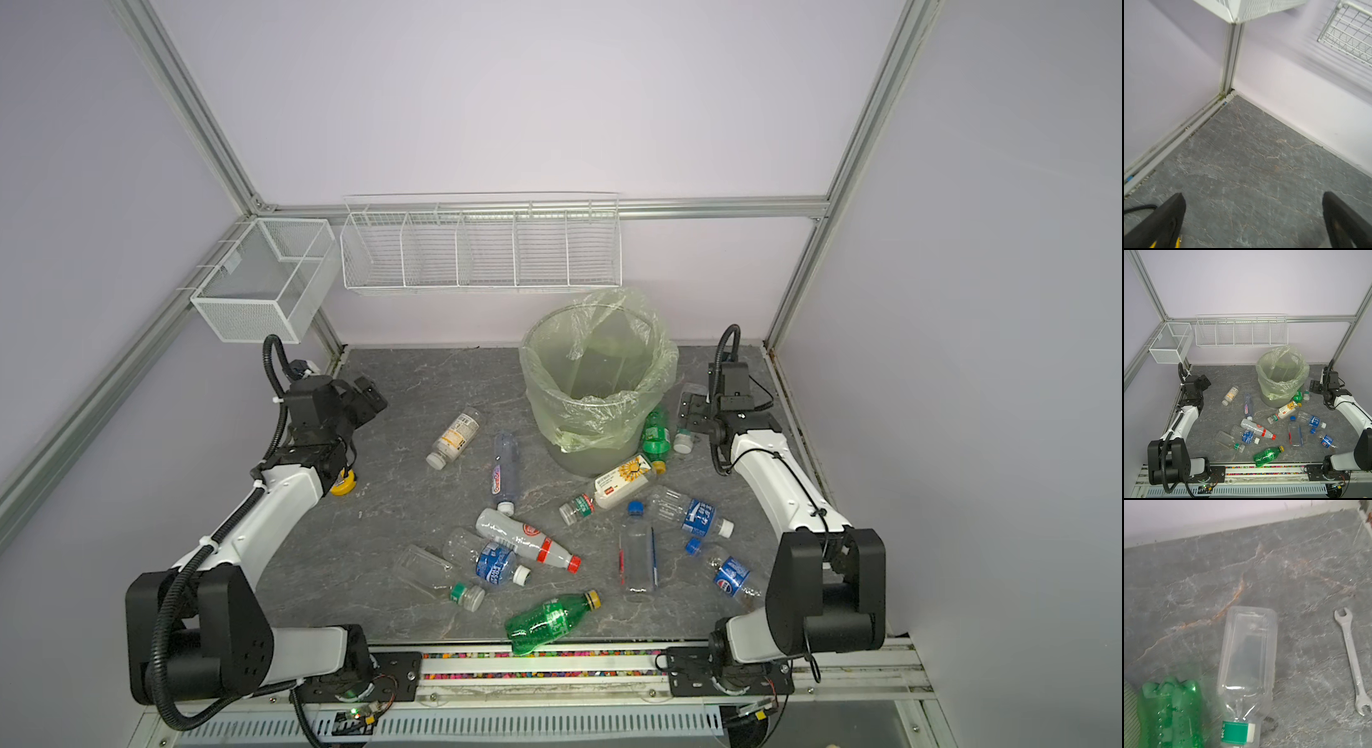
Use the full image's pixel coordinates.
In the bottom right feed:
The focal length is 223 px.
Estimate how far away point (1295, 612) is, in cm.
31.5
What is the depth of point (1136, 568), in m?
0.34
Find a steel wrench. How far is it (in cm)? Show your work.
Position in the image: (1354, 662)
Edge pixels: (1341, 609), (1365, 708)
Span in the image = sqrt((1365 - 1341)**2 + (708 - 609)**2) = 102 px
Actual span ~ 12.9 cm
Distance from the camera = focal length * actual span / span in the image = 223 * 12.9 / 102 = 28.2 cm
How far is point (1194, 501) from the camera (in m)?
0.35
